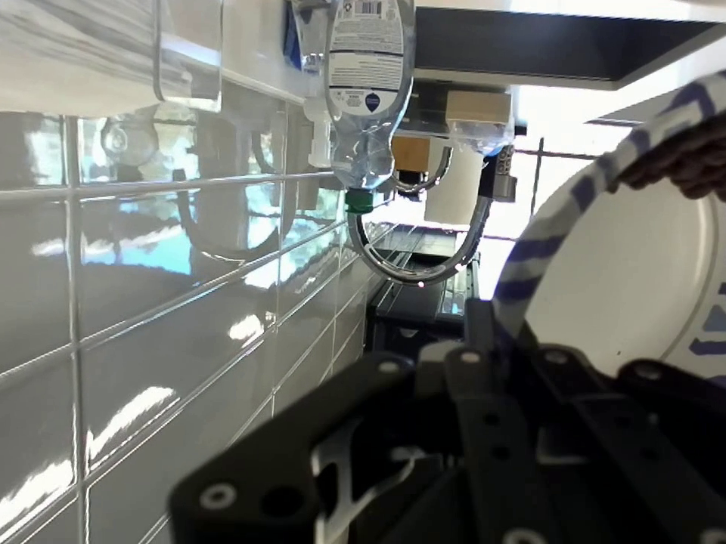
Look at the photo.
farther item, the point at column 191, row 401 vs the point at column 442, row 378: the point at column 191, row 401
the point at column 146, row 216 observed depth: 44.7 cm
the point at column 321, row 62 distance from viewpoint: 61.6 cm
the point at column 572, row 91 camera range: 116.1 cm
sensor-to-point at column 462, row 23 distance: 86.4 cm
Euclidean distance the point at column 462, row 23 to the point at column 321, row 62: 35.7 cm
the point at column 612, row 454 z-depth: 8.7 cm
